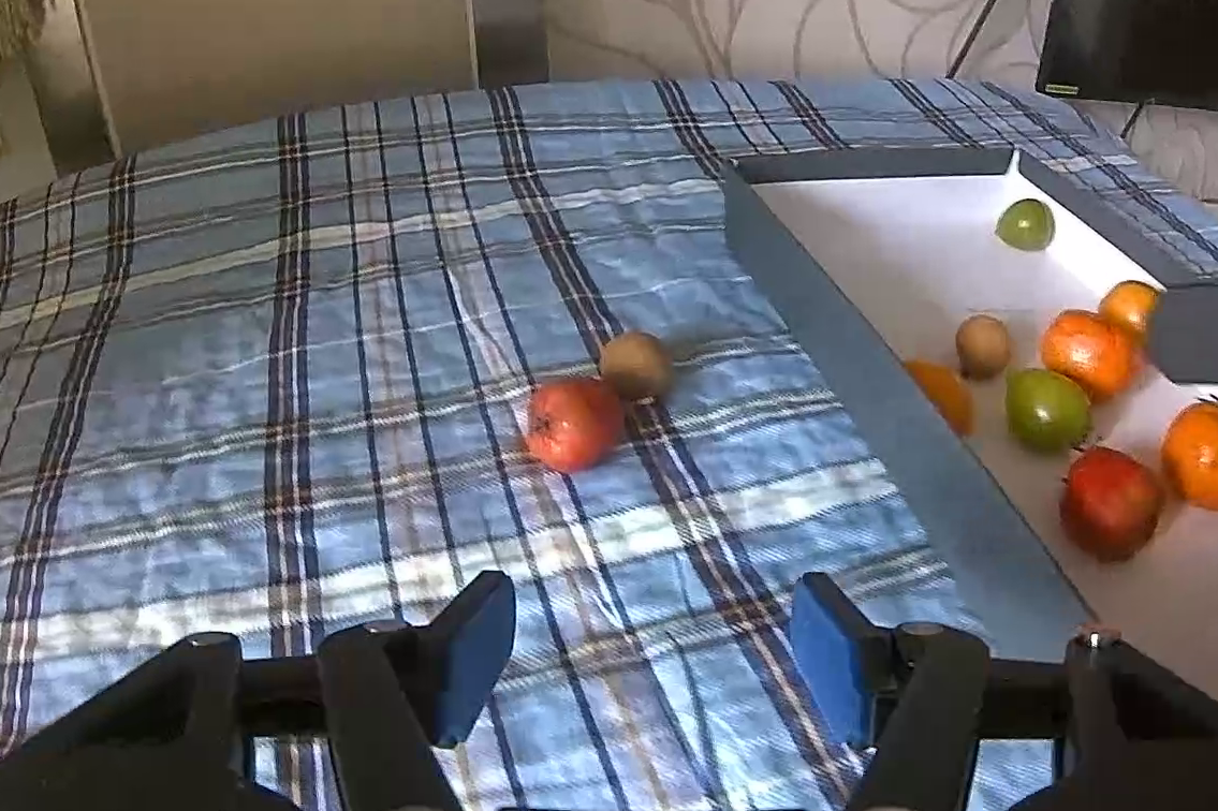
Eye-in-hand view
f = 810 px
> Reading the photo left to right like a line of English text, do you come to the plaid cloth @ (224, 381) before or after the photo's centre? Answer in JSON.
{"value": "before"}
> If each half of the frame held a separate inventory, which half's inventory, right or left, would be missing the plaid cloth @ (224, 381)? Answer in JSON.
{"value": "right"}
